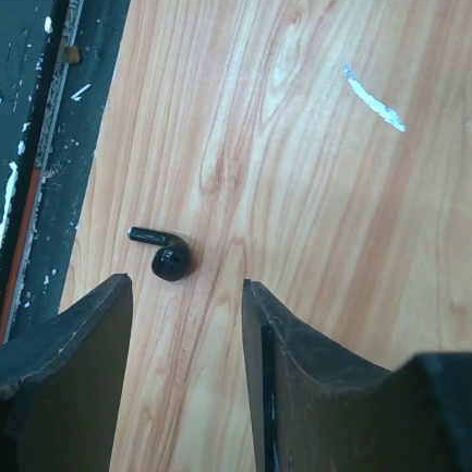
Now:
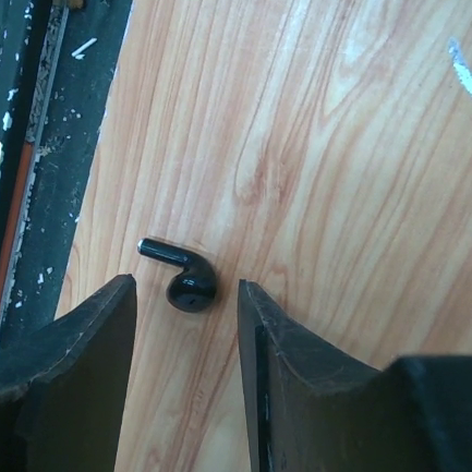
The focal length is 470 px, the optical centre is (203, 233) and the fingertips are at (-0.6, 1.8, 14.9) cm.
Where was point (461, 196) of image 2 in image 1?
[365, 172]
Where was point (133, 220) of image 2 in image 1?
[123, 215]
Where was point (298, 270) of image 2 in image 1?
[252, 240]
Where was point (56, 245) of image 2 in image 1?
[59, 250]
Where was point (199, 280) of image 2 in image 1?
[176, 250]
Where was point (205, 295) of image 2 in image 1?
[181, 263]
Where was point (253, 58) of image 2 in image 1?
[208, 86]
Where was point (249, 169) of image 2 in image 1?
[210, 167]
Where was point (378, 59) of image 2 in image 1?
[297, 80]
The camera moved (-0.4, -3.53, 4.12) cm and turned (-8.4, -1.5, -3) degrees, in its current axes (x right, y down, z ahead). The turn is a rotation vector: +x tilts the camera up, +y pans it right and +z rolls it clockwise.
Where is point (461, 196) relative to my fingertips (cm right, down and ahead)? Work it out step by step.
Match in image 1: (365, 172)
Lens distortion: small
Corrected for the turn = (365, 172) rotated by (8.4, 1.5, 3) degrees = (389, 108)
Shift in y = 108 - 196 = -88 px
Pixels from centre = 108 - 233 = -125 px
Depth = (focal length * move down - pixels from centre * move ahead) / shift = (470 * (-3.53) - (-125) * 4.12) / (-88) = (-1659.1 - (-515)) / (-88) = -1144.1 / (-88) = 13.0 cm
Right of the camera = (x - centre x) * depth / focal length = (461 - 203) * 13.0 / 470 = 7.1 cm
Down from the camera = (y - centre y) * depth / focal length = (196 - 233) * 13.0 / 470 = -1.0 cm
Offset = (right, down, depth) - fingertips = (7.1, -1.0, 13.0) - (-0.6, 1.8, 14.9) = (7.7, -2.8, -1.9) cm
Between the fingers? no
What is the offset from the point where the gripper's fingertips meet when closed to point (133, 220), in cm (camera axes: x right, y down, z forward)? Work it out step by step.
Match in image 1: (123, 215)
Lens distortion: small
Corrected for the turn = (123, 215) rotated by (8.4, 1.5, 3) degrees = (137, 141)
Shift in y = 141 - 220 = -79 px
Pixels from centre = 141 - 233 = -92 px
Depth = (focal length * move down - pixels from centre * move ahead) / shift = (470 * (-3.53) - (-92) * 4.12) / (-79) = (-1659.1 - (-379.04)) / (-79) = -1280.06 / (-79) = 16.2 cm
Right of the camera = (x - centre x) * depth / focal length = (133 - 203) * 16.2 / 470 = -2.4 cm
Down from the camera = (y - centre y) * depth / focal length = (220 - 233) * 16.2 / 470 = -0.4 cm
Offset = (right, down, depth) - fingertips = (-2.4, -0.4, 16.2) - (-0.6, 1.8, 14.9) = (-1.8, -2.2, 1.3) cm
Between the fingers? no
